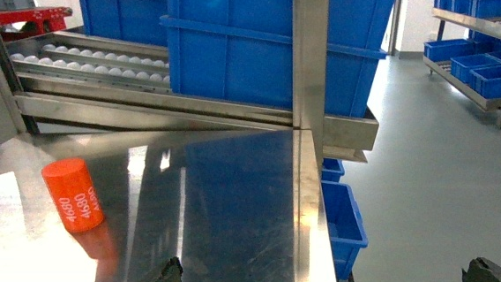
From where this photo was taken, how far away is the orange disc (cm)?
41.2

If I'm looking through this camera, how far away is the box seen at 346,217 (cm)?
127.2

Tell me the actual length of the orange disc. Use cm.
9.2

